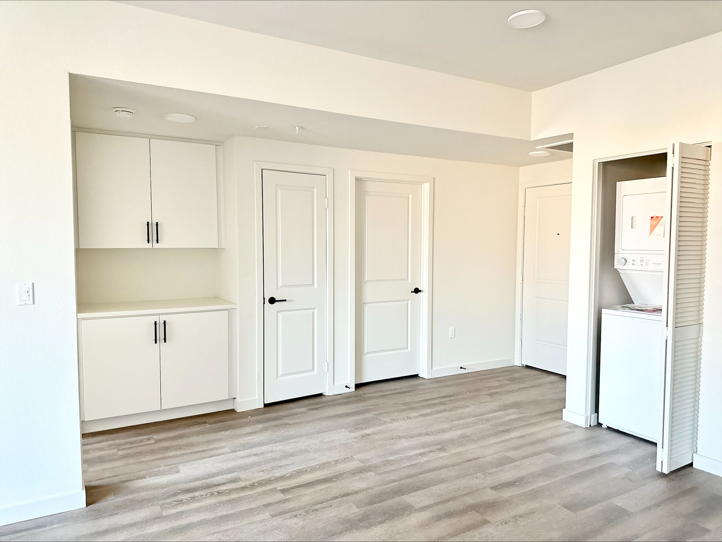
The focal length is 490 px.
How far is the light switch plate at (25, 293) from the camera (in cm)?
241.8
